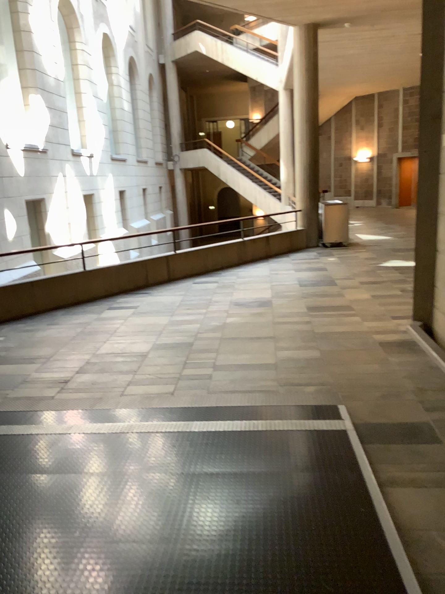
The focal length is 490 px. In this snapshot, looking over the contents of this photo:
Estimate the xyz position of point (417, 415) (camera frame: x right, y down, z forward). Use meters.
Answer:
(1.42, 0.91, 3.57)

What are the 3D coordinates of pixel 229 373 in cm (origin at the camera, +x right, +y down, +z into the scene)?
(7, 77, 452)

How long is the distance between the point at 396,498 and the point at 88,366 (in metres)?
3.20

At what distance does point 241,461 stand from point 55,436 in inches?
55.2

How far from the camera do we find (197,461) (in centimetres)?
304

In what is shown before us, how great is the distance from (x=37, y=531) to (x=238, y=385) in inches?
83.8

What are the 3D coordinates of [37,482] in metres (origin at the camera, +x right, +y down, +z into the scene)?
(-1.09, 1.14, 2.90)

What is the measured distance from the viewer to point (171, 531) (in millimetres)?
2383

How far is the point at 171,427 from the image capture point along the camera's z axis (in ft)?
11.6

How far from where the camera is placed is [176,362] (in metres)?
4.92

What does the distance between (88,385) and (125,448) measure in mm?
1293

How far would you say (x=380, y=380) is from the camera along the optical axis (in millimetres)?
4145

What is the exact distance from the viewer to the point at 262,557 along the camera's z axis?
2.18 meters

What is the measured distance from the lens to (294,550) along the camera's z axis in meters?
2.21

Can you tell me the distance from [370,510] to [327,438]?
0.77 metres

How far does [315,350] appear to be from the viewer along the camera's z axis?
4922 millimetres

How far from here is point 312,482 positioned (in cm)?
273
